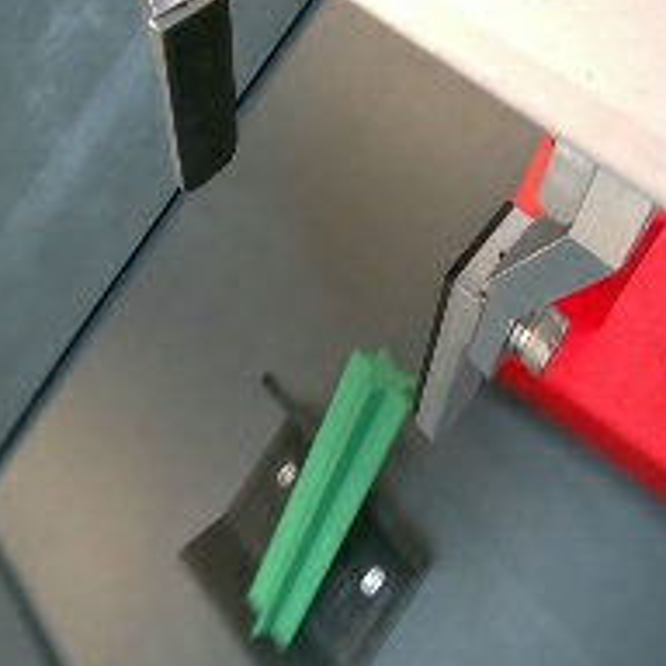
- How far does the spot at [560, 466] lie from the point of view of this shot in inches? Digits only.
= 13.5
- How far does the spot at [438, 195] lie from the point of view of this shot in inches? Digits only.
= 15.7
- How far does the spot at [178, 265] lie from the point of view of this shot in inches? Digits only.
= 16.7
- How far does the spot at [438, 26] lie from the point of view of this shot in inches? Digits only.
= 3.6
- How far does the spot at [192, 300] lie from the point of view of this shot in inches? Digits only.
= 16.4
- How far does the spot at [359, 445] lie from the point of view of this shot in inches? Digits only.
= 10.7
- Let me know the depth of the spot at [636, 650]. I need it in inches. Digits only.
= 12.3
